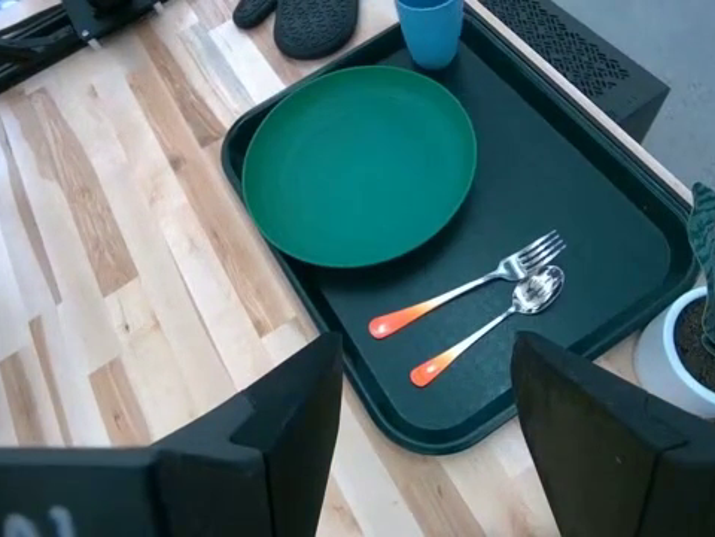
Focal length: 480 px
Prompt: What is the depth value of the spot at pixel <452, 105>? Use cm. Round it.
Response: 52 centimetres

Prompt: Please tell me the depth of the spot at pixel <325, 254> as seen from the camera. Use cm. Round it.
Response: 51 centimetres

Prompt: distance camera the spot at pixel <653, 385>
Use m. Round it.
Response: 0.39 metres

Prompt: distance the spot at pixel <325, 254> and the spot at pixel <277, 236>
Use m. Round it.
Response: 0.06 metres

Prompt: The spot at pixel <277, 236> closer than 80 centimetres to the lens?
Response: yep

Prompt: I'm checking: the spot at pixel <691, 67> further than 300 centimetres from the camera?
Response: nope

